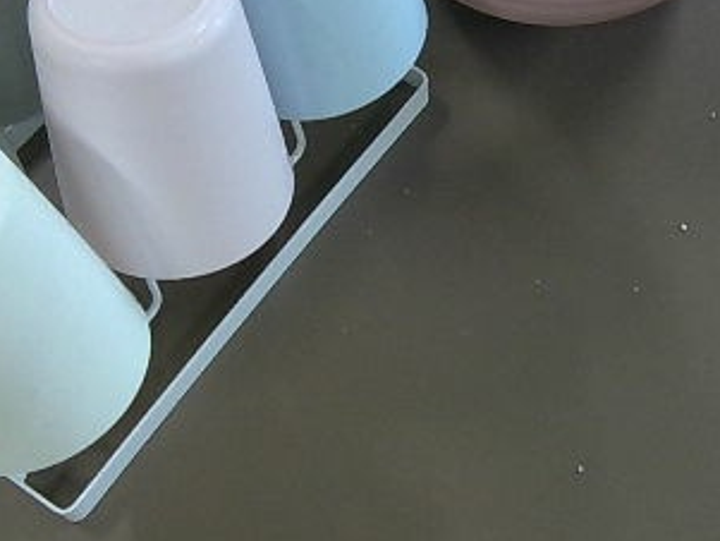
Give me the depth of the cup rack at x=245, y=309. Measure in inches. Answer in JSON. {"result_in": 17.6}
Is point x=15, y=353 further away from the camera than point x=111, y=252? Answer in JSON. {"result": false}
Give me the depth of point x=293, y=281. Measure in inches. Answer in JSON. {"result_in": 17.9}
How far off is point x=72, y=300 from whoever took this picture? Measure in inches. Answer in JSON. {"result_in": 12.3}
Does the gap between the lens and point x=120, y=197 exceed 20 in? Answer in JSON. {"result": false}
Say the depth of point x=436, y=152. Measure in inches. Answer in JSON. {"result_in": 18.6}
Determine the distance from the cup rack at x=245, y=309 to point x=293, y=281. Measure in inches. Answer in JSON. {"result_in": 0.9}
What's the depth to point x=65, y=82? Measure in inches. Answer in JSON. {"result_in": 12.1}
